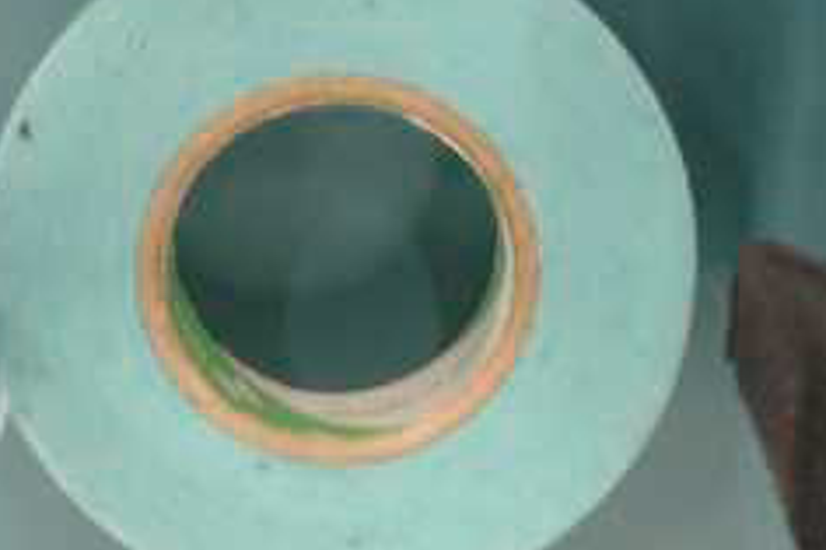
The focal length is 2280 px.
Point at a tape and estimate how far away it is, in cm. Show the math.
Pixel: (285, 495)
Edge pixels: (66, 28), (608, 493)
Span in the image = sqrt((608 - 66)^2 + (493 - 28)^2) = 714 px
Physical span: about 5.3 cm
Distance from the camera = focal length * physical span / span in the image = 2280 * 5.3 / 714 = 16.9 cm
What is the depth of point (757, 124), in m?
0.18
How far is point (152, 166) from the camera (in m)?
0.17
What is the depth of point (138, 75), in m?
0.17
